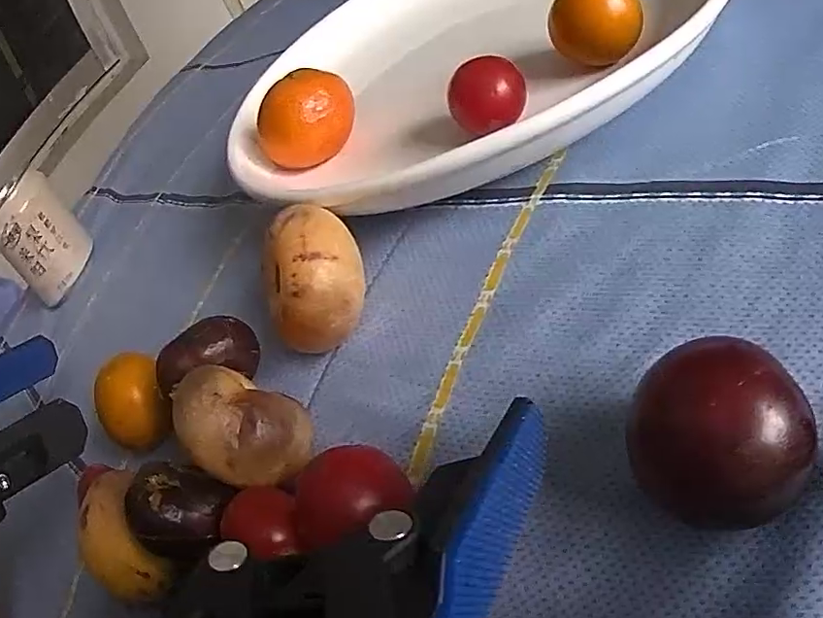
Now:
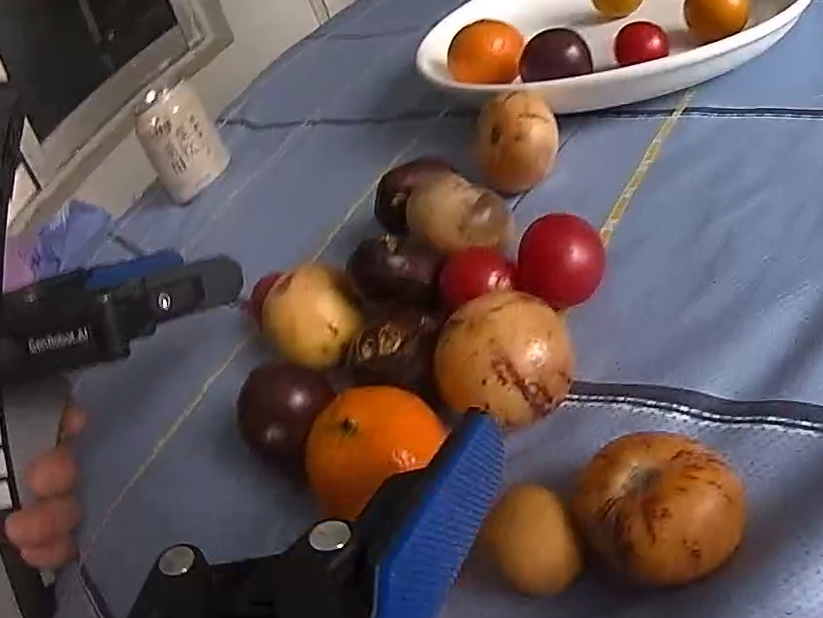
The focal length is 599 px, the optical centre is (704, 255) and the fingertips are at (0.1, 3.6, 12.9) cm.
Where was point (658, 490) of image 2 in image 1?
out of view
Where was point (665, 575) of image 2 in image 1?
out of view
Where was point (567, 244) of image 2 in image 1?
[354, 490]
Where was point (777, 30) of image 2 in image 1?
[681, 50]
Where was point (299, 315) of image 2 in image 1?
[104, 557]
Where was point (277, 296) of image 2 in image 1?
[85, 520]
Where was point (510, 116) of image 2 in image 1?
[286, 256]
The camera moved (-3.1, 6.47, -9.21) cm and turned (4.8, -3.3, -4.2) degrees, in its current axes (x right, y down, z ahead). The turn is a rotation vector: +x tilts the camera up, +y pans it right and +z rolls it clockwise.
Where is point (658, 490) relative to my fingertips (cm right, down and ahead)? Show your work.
Same point in image 1: out of view, so can't triangulate
Depth by eye ≈ 13.0 cm
Right of the camera ≈ -1.1 cm
Down from the camera ≈ 5.4 cm
From the fingertips = (right, down, depth) - fingertips = (-1.1, 5.4, 13.0) - (0.1, 3.6, 12.9) = (-1.2, 1.8, 0.1) cm
Would closing now pinch that exact spot? maybe
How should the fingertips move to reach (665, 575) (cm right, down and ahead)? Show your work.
Same point in image 1: out of view, so can't triangulate
Depth by eye ≈ 12.2 cm
Right of the camera ≈ -0.9 cm
Down from the camera ≈ 7.3 cm
From the fingertips = (right, down, depth) - fingertips = (-0.9, 7.3, 12.2) - (0.1, 3.6, 12.9) = (-1.0, 3.7, -0.7) cm
Would closing now pinch that exact spot? no
